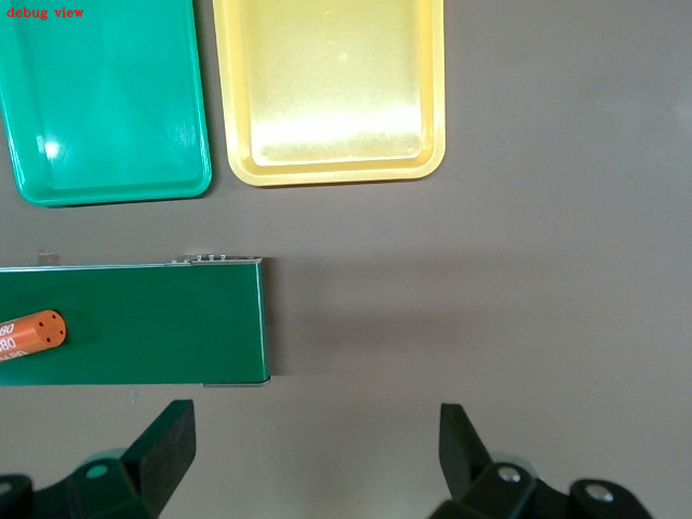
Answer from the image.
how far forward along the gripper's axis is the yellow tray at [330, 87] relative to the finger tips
38.3 centimetres

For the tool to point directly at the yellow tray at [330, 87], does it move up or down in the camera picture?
up

